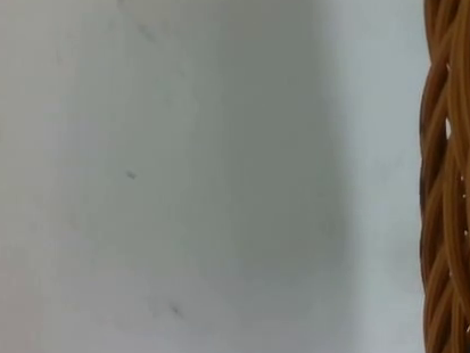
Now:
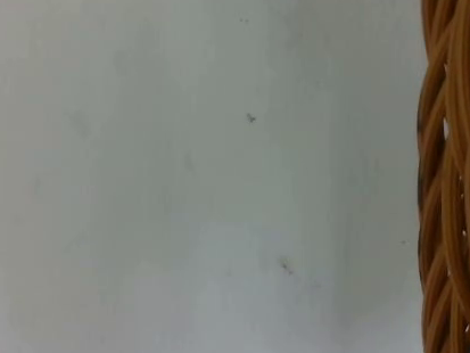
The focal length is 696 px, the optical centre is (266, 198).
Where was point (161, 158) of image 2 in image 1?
[44, 218]
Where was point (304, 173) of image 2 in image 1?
[185, 221]
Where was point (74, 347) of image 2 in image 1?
out of view
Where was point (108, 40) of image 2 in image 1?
out of view
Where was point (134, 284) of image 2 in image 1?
[25, 338]
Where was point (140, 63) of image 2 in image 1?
[19, 132]
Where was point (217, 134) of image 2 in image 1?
[99, 192]
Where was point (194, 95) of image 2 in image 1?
[73, 157]
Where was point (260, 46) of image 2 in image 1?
[133, 109]
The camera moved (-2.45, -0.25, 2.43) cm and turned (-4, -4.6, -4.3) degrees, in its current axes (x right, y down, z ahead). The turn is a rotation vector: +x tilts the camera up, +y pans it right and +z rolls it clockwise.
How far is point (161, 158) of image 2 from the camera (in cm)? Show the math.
Match in image 1: (44, 218)
Lens distortion: small
With the camera's turn undone = (44, 218) rotated by (4, 4.6, 4.3) degrees = (105, 155)
Parallax in x = 105 - 161 = -56 px
Pixels from centre = 105 - 266 = -161 px
Depth = (focal length * move right - pixels from centre * move ahead) / parallax = (696 * (-2.45) - (-161) * 2.43) / (-56) = (-1705.2 - (-391.23)) / (-56) = -1313.97 / (-56) = 23.5 cm
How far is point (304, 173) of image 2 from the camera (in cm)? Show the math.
Match in image 1: (185, 221)
Lens distortion: small
With the camera's turn undone = (185, 221) rotated by (4, 4.6, 4.3) degrees = (242, 168)
Parallax in x = 242 - 304 = -62 px
Pixels from centre = 242 - 266 = -24 px
Depth = (focal length * move right - pixels from centre * move ahead) / parallax = (696 * (-2.45) - (-24) * 2.43) / (-62) = (-1705.2 - (-58.32)) / (-62) = -1646.88 / (-62) = 26.6 cm
